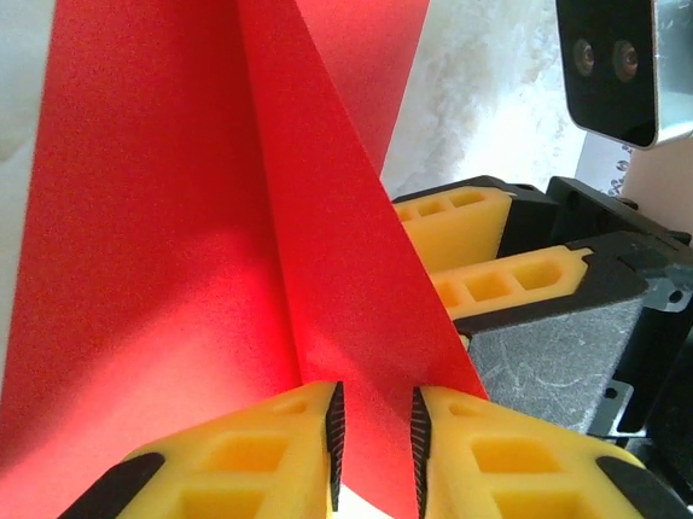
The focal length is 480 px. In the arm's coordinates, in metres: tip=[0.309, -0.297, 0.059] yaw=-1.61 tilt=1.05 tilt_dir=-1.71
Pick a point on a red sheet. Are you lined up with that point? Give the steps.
Red sheet: pixel (151, 326)
Going straight down, the gripper lands at: (224, 330)
Gap right in the image ≈ -0.015 m
Gap up in the image ≈ 0.012 m
Image right, in the arm's axes = (cos(yaw), sin(yaw)) = (cos(-1.61), sin(-1.61)) = (-0.039, -0.999)
Image up, in the arm's axes = (-sin(yaw), cos(yaw)) = (0.999, -0.039)
Move = gap right × image right + gap up × image up = -0.015 × (-0.039, -0.999) + 0.012 × (0.999, -0.039) = (0.013, 0.015) m
Target = tip + move = (0.309, -0.297) + (0.013, 0.015) = (0.322, -0.282) m
Length of the move = √(0.013² + 0.015²) = 0.01985 m
Lined up (within 0.02 m)? 0.01985 < 0.02, so yes
